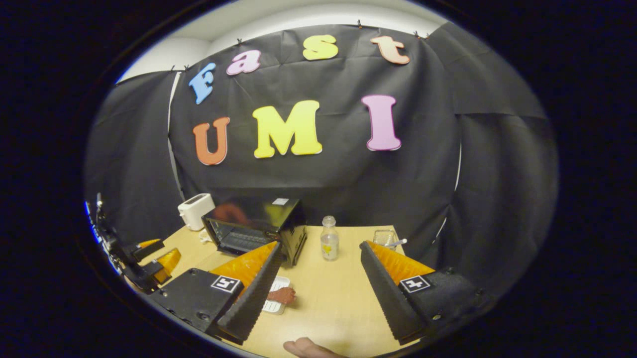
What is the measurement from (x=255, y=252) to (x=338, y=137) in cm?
67.2

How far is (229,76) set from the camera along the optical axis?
62.8 centimetres

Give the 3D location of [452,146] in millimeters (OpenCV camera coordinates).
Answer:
(675, -208, 584)

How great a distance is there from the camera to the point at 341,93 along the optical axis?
2.064 ft

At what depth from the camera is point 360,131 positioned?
675 mm

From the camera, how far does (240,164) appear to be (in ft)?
2.551

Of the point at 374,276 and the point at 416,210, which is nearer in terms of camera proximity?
the point at 374,276

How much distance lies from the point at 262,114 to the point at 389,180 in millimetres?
731

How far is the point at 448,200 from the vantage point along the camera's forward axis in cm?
67.1

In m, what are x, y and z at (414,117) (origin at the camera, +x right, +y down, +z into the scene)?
(0.451, -0.348, 0.603)

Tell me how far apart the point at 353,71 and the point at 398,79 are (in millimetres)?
228

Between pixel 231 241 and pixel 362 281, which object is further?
pixel 231 241

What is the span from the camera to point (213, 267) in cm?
43.5

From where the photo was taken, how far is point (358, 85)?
1.973ft

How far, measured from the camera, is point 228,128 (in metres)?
0.725

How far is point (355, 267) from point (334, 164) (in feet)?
1.664

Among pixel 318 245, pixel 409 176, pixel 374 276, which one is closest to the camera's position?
pixel 374 276

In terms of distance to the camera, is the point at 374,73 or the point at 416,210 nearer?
the point at 374,73

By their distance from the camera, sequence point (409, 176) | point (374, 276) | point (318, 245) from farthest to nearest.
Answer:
point (409, 176) → point (318, 245) → point (374, 276)

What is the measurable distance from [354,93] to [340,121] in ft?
0.572

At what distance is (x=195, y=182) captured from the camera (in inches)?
32.56

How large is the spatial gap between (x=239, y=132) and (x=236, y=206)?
45.0 centimetres

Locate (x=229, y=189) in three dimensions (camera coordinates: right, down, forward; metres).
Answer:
(-0.514, 0.044, 0.815)
